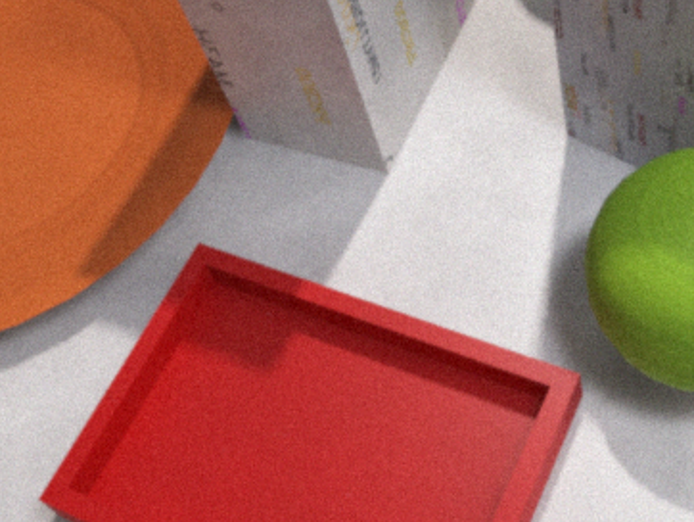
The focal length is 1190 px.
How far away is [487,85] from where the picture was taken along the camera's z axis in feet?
1.573

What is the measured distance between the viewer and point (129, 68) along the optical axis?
0.523 m

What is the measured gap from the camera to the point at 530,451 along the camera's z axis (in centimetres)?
38.0

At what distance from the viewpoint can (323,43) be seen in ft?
1.334

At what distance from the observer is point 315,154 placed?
47.9cm

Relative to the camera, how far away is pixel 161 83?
1.670ft

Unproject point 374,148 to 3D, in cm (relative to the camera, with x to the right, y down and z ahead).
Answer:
(1.1, -4.3, 45.5)

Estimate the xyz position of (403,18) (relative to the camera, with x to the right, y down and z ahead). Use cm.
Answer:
(2.1, -9.1, 44.1)

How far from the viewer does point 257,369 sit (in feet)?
1.422

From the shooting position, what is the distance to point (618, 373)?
40.4 cm

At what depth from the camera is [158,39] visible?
52.3cm
